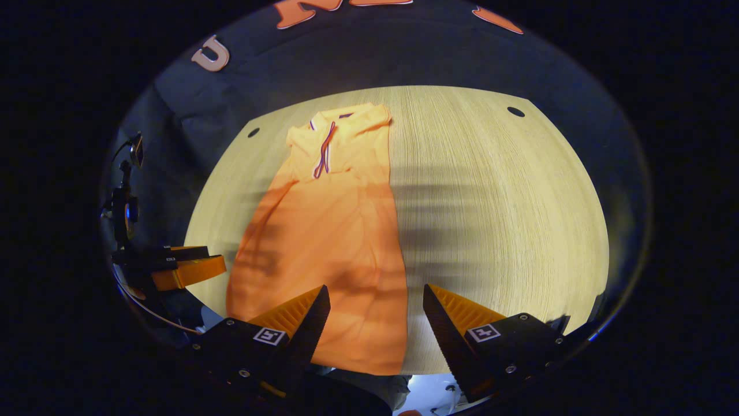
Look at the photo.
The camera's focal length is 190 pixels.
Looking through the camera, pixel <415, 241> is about 233 mm away.
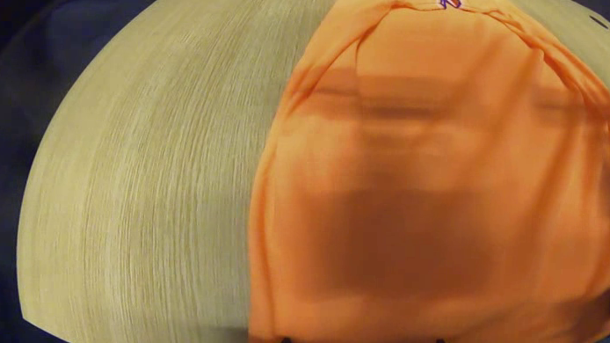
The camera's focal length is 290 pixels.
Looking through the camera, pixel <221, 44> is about 260 mm away.
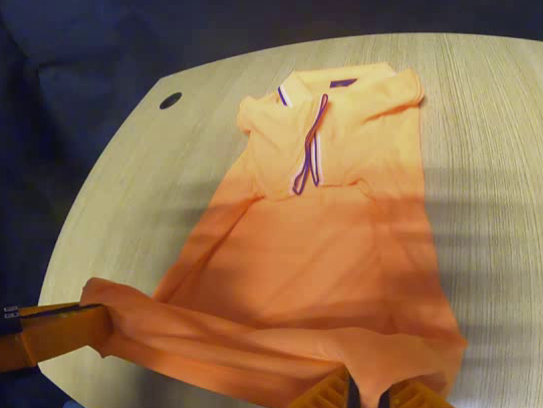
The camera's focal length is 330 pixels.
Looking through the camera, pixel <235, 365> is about 158 mm away.
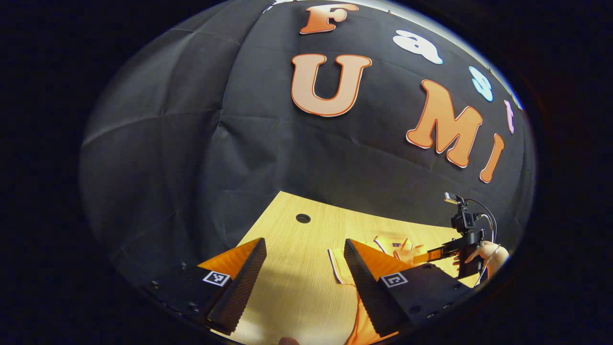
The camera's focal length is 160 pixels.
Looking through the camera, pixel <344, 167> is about 606 mm away.
